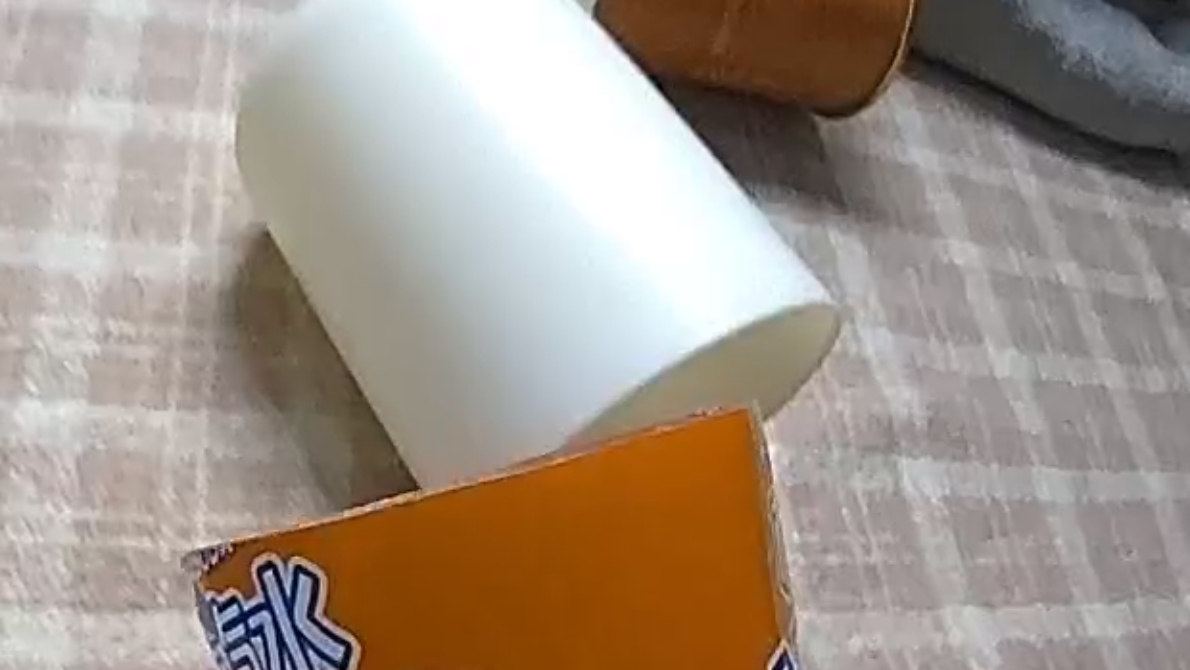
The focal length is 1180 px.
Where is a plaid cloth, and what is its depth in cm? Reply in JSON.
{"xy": [1064, 505], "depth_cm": 28.4}
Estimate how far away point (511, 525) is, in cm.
9.3
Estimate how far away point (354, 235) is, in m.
0.181
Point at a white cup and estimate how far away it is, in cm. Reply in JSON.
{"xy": [521, 254], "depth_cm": 16.5}
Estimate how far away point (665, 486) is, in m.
0.099
